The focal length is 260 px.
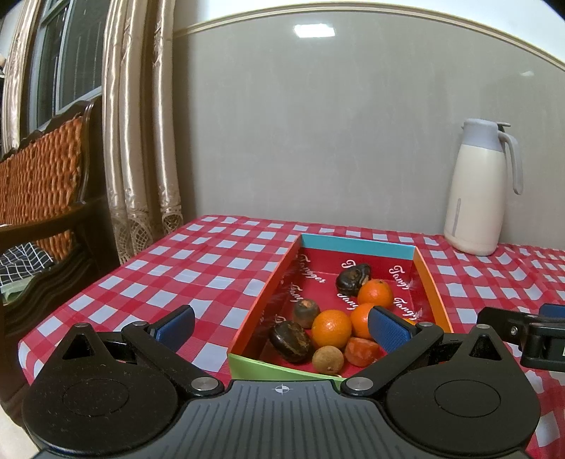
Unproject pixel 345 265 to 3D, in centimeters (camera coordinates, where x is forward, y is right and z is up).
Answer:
(36.8, 8.9, -3.0)

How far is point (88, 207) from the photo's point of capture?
581mm

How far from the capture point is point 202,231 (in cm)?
54.3

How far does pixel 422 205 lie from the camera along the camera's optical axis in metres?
0.549

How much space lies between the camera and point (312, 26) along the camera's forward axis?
463 millimetres

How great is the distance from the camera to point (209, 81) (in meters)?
0.578

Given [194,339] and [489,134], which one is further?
[489,134]

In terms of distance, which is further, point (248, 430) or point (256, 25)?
point (256, 25)

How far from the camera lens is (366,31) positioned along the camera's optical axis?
43.5 cm

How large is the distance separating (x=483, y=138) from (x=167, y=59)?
742 mm

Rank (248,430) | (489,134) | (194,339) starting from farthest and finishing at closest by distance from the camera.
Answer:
(489,134) > (194,339) > (248,430)

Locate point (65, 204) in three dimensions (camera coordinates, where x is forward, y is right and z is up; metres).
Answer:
(0.601, -0.664, 0.121)

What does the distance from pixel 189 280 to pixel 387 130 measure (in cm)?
49.9

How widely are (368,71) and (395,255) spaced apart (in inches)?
16.68

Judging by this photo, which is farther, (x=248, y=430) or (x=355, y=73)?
(x=355, y=73)

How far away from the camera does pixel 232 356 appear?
0.570ft

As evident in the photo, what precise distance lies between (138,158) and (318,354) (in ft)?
1.987

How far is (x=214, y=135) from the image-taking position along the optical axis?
0.630 metres

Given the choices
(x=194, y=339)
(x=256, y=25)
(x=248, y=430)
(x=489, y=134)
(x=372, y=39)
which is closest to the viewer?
(x=248, y=430)

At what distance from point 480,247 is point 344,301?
1.094 ft

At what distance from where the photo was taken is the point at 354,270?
329 millimetres

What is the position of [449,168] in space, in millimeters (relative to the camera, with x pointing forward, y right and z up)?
(499, 381, 172)

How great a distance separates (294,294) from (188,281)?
0.153 metres
